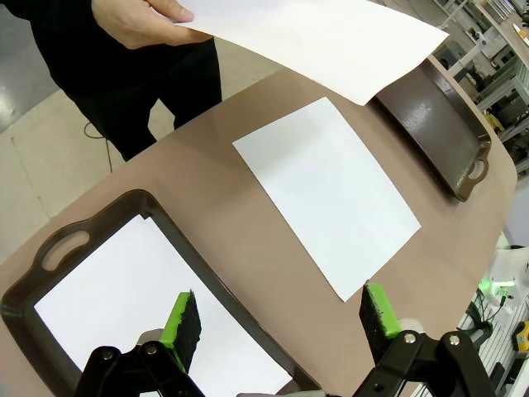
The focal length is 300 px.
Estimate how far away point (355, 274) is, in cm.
43.8
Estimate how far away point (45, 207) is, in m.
1.120
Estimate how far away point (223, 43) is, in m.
1.637
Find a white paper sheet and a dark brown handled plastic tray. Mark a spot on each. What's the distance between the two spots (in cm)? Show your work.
White paper sheet: pixel (322, 178), depth ≈ 47.2 cm
Dark brown handled plastic tray: pixel (45, 353), depth ≈ 28.7 cm
Offset in the image plane ≈ 45.9 cm
Depth offset = 47.2 − 28.7 = 18.5 cm
Straight-line distance = √(offset in the image plane² + depth offset²) = √(45.9² + 18.5²) = 49.5 cm
